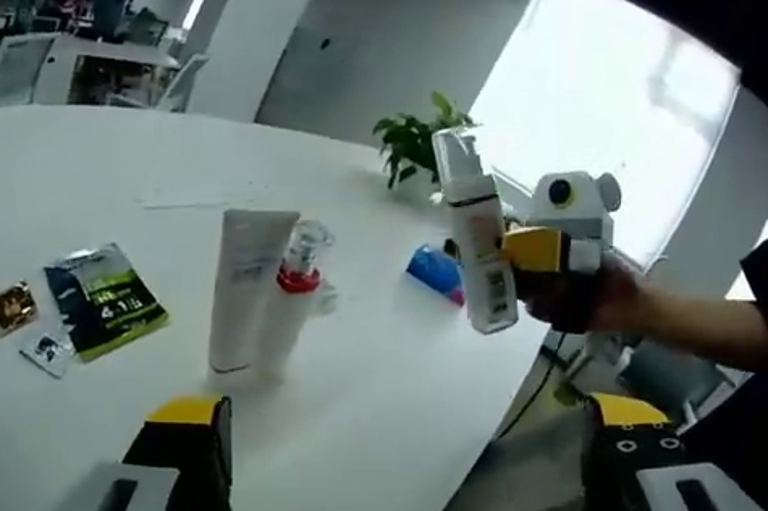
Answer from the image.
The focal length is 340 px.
Which half of the picture would contain the white tube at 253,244, left or right, after a flip that keeps the top and bottom edges where they are?

right

With view-space z negative in front of the camera, would the potted plant or the white tube have a z of greater magnitude? Answer the white tube or the potted plant.

the potted plant

Does moving the bottle at 469,188 a short way to the right in the image take it farther from the white tube?

yes

Is it true that the potted plant is closer to the camera than the white tube?

no

Suppose a haze effect is added that grows stronger toward the top of the picture; which of the white tube or the potted plant looks hazier?

the potted plant

